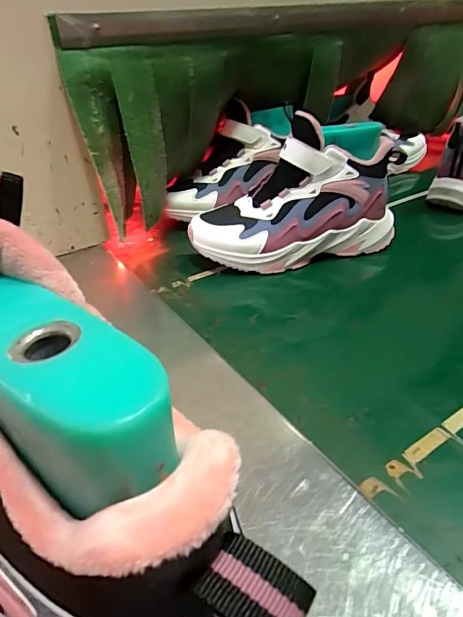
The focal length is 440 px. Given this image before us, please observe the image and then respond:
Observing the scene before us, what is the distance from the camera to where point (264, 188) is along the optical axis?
0.510m

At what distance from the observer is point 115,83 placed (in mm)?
477

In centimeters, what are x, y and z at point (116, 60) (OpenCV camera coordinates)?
(-12.6, -27.1, 47.5)

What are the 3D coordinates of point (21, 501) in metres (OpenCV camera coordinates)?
(-0.054, 0.050, 0.112)

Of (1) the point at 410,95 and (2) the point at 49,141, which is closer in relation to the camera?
(2) the point at 49,141

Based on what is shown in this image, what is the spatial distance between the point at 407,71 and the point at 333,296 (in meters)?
0.448

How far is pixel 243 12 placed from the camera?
0.530 m

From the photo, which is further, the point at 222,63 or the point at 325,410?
the point at 222,63

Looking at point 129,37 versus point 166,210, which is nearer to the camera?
point 129,37

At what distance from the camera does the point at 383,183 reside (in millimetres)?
523

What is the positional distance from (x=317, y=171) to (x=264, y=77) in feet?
0.684

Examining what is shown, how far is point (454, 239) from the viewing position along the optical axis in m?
0.660

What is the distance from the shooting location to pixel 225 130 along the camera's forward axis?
0.634m

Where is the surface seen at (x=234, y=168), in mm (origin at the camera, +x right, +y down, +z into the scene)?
(4, -207, 643)

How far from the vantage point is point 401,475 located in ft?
0.899

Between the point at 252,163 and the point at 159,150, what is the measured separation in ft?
0.526

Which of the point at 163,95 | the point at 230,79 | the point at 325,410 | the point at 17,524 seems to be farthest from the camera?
the point at 230,79

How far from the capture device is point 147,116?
0.514 m

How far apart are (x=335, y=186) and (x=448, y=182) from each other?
0.237 metres

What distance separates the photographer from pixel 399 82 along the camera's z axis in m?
0.756

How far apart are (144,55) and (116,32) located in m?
0.036

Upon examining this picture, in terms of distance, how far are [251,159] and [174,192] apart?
124 mm

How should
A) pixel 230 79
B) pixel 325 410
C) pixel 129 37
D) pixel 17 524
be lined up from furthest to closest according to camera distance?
pixel 230 79 → pixel 129 37 → pixel 325 410 → pixel 17 524
